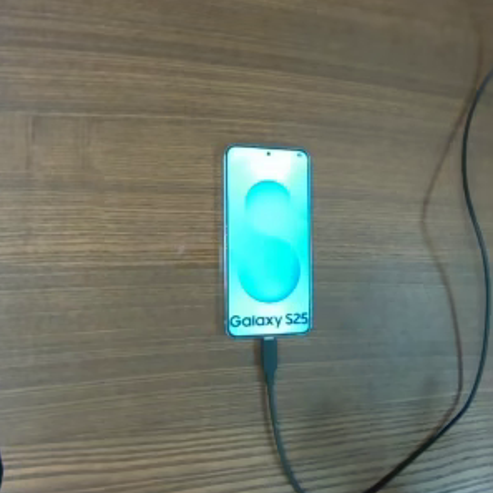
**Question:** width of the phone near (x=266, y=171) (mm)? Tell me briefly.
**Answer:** A grasp on the phone near (x=266, y=171) requires a jaw opening of about 70 mm.

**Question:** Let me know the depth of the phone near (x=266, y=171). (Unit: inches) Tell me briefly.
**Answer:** The phone near (x=266, y=171) is at a depth of 16.5 in.

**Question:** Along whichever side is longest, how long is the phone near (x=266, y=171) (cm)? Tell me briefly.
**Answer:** In the real world, the longest dimension of the phone near (x=266, y=171) is about 14.5 cm.

